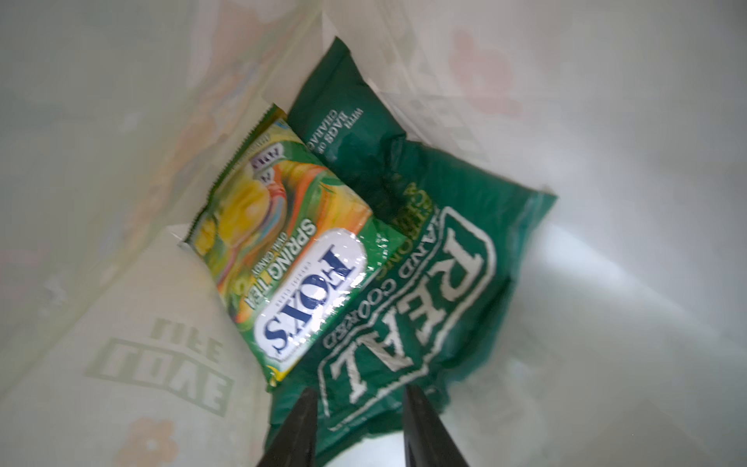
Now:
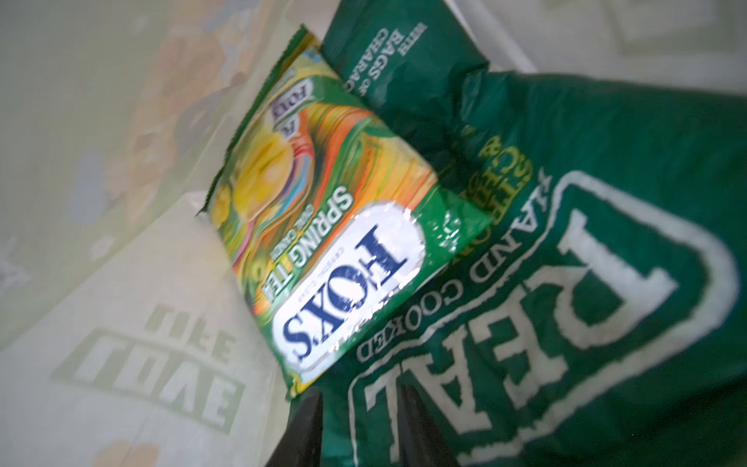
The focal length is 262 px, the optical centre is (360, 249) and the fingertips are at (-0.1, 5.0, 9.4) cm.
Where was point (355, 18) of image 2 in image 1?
[312, 100]
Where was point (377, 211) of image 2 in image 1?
[332, 235]
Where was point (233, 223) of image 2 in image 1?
[218, 250]
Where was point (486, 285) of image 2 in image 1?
[408, 278]
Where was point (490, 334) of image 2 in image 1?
[409, 307]
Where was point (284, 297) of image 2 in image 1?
[264, 304]
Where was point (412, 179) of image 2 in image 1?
[355, 213]
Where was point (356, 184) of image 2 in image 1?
[318, 217]
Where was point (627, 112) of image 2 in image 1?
[463, 177]
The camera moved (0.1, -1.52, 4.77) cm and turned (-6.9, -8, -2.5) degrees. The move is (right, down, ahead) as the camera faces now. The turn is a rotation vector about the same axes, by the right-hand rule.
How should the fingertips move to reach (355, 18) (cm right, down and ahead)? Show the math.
In image 1: (312, 100)
Lens distortion: small
Corrected for the turn = (312, 100) rotated by (6.9, 8, 2.5) degrees = (354, 56)
Shift in y = 56 - 18 = 38 px
Pixels from centre = 56 - 249 = -193 px
Depth = (focal length * move down - pixels from centre * move ahead) / shift = (262 * (-1.52) - (-193) * 4.77) / 38 = (-398.24 - (-920.61)) / 38 = 522.37 / 38 = 13.7 cm
Right of the camera ~ -0.3 cm
Down from the camera ~ -11.3 cm
From the fingertips = (right, down, depth) - fingertips = (-0.3, -11.3, 13.7) - (-0.1, 5.0, 9.4) = (-0.2, -16.3, 4.3) cm
Would the fingertips close on that exact spot? no
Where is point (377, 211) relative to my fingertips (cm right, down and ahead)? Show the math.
In image 1: (332, 235)
Lens distortion: small
Corrected for the turn = (332, 235) rotated by (6.9, 8, 2.5) degrees = (370, 203)
Shift in y = 203 - 211 = -8 px, too small to triangulate
Depth ~ 10.3 cm
Right of the camera = (x - centre x) * depth / focal length = (377 - 360) * 10.3 / 262 = 0.7 cm
Down from the camera = (y - centre y) * depth / focal length = (211 - 249) * 10.3 / 262 = -1.5 cm
From the fingertips = (right, down, depth) - fingertips = (0.7, -1.5, 10.3) - (-0.1, 5.0, 9.4) = (0.8, -6.5, 0.9) cm
Would the fingertips close on that exact spot? no
